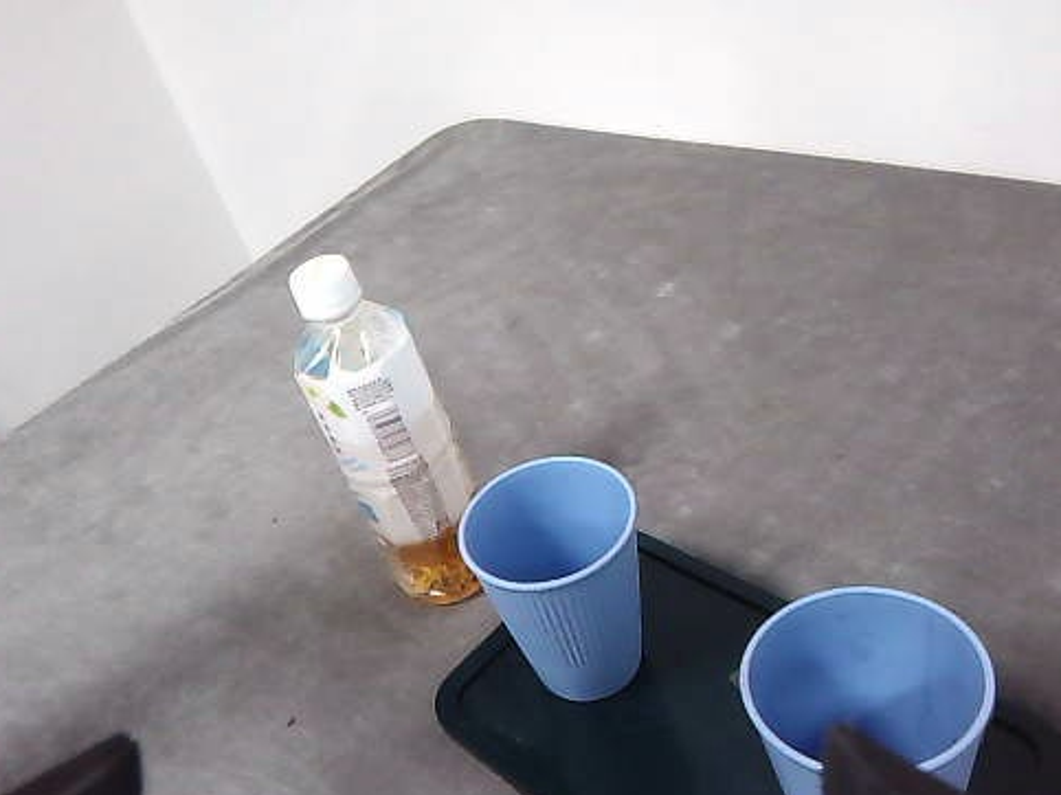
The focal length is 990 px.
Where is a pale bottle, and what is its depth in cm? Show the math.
Position in the image: (381, 440)
Edge pixels: (332, 454), (443, 405)
Size in pixels = sqrt((443 - 332)^2 + (454 - 405)^2) = 121 px
True size ≈ 6.1 cm
Depth = focal length * true size / size in pixels = 990 * 6.1 / 121 = 49.9 cm
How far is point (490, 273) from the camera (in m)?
0.822
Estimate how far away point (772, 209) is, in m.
0.770
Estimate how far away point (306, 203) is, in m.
1.385
